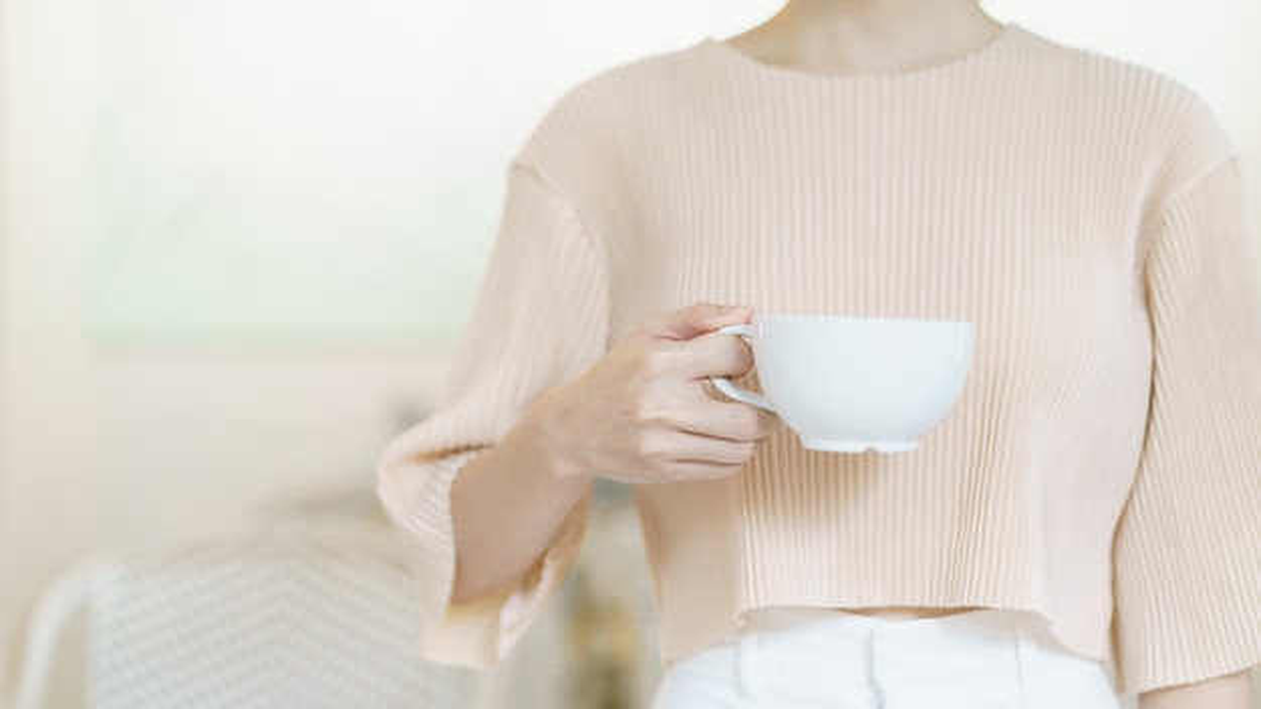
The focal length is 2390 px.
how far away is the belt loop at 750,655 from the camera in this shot 1.259 m
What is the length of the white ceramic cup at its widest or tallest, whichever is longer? 0.116 m
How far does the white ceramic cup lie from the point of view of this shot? 1.097 m
